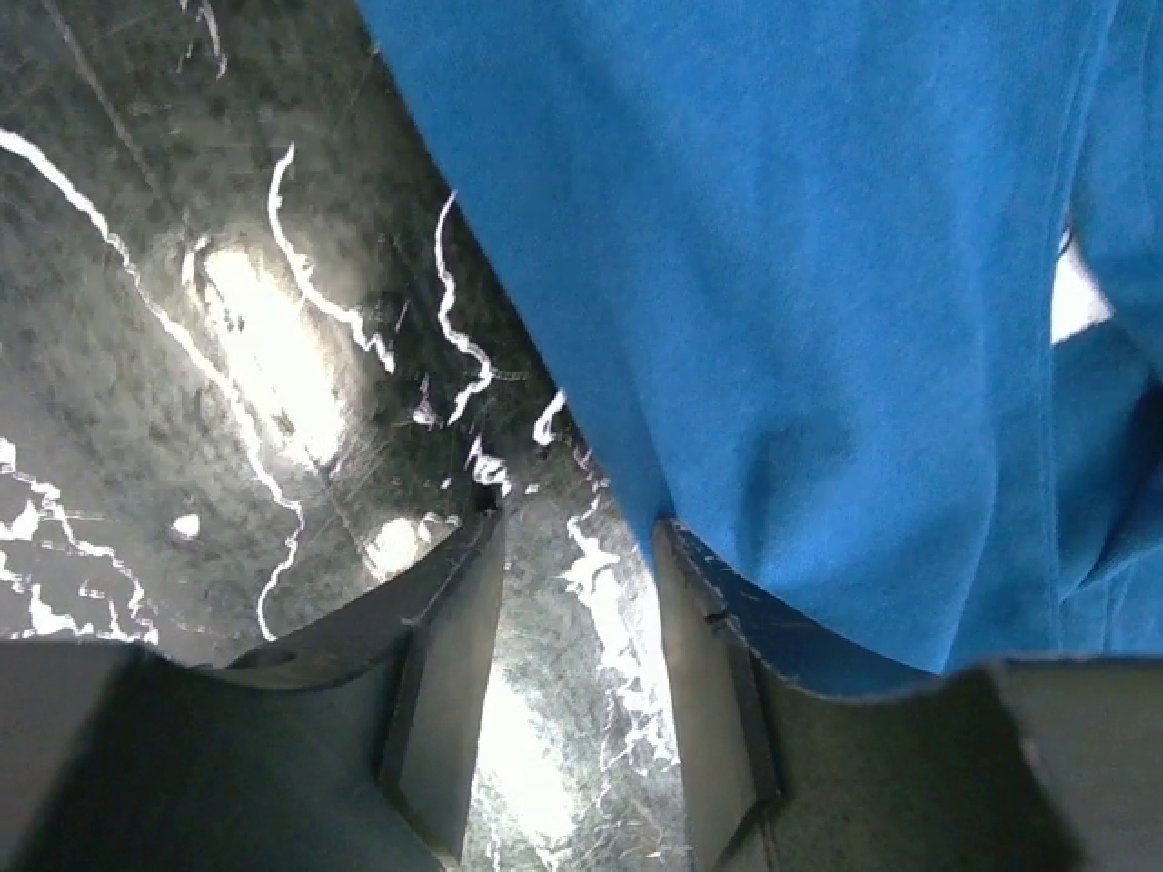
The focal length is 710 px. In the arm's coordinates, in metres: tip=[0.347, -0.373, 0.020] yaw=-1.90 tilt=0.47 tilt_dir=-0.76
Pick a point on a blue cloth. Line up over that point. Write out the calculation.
Blue cloth: pixel (769, 222)
Where the gripper would land: (569, 520)
Gap right in the picture ≈ 0.032 m
Gap up in the picture ≈ 0.064 m
Picture right, in the arm's axes = (cos(yaw), sin(yaw)) = (cos(-1.90), sin(-1.90)) = (-0.323, -0.946)
Picture up, in the arm's axes = (-sin(yaw), cos(yaw)) = (0.946, -0.323)
Move = gap right · picture right + gap up · picture up = 0.032 · (-0.323, -0.946) + 0.064 · (0.946, -0.323) = (0.050, -0.051) m
Goal = tip + move = (0.347, -0.373) + (0.050, -0.051) = (0.397, -0.424) m
Length of the move = √(0.050² + (-0.051)²) = 0.071 m
Lined up to begin with (within 0.02 m)? 0.071 ≥ 0.02, so no
